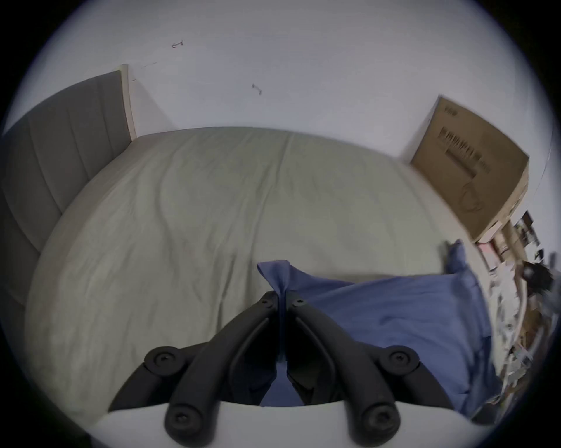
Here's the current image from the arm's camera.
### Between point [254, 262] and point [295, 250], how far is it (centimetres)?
6.2

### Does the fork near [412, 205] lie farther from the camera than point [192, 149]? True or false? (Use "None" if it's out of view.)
None

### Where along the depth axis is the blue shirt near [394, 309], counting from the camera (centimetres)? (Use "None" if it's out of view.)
18.3

